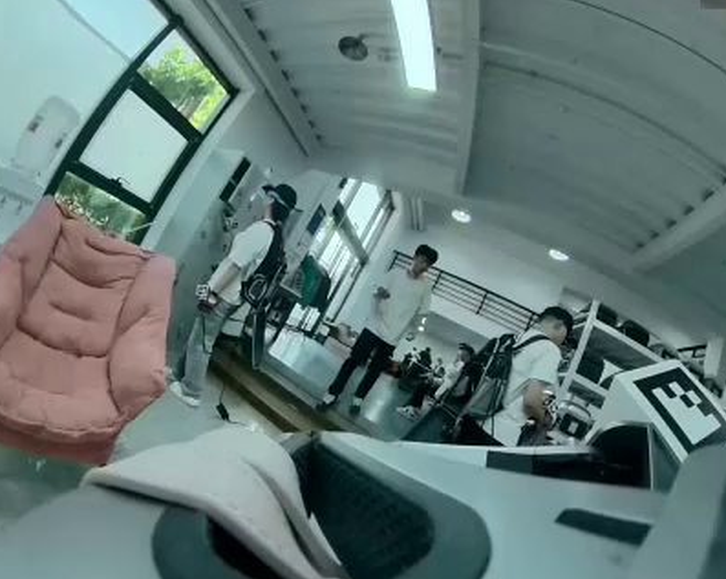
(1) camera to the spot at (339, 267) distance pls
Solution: 17.2 ft
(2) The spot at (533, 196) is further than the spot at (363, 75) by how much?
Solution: 1.4 ft
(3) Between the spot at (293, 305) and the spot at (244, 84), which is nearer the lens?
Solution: the spot at (244, 84)
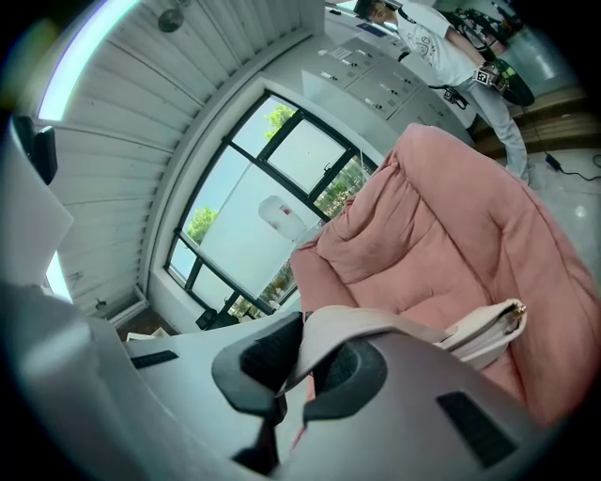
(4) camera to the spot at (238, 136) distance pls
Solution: 5.5 ft
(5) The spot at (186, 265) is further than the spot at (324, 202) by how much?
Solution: 1.3 ft
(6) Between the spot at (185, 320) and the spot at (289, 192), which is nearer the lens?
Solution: the spot at (289, 192)
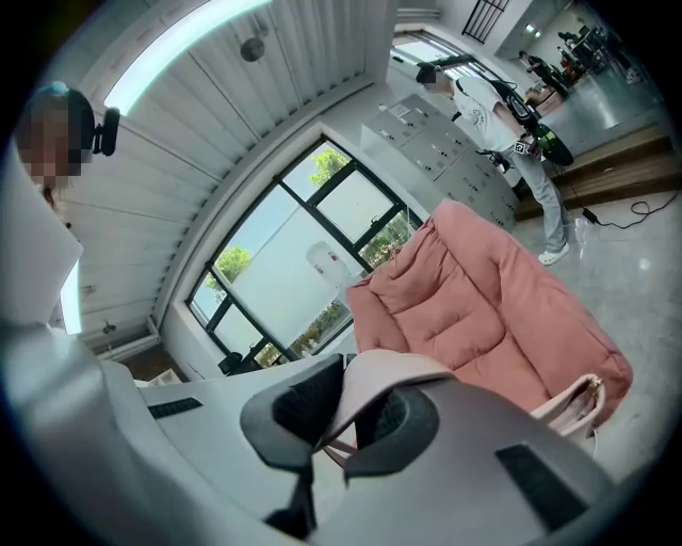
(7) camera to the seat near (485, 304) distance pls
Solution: 1.4 ft
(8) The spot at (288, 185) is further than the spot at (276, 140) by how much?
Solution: 1.5 ft
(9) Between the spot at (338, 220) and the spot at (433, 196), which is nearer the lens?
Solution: the spot at (433, 196)
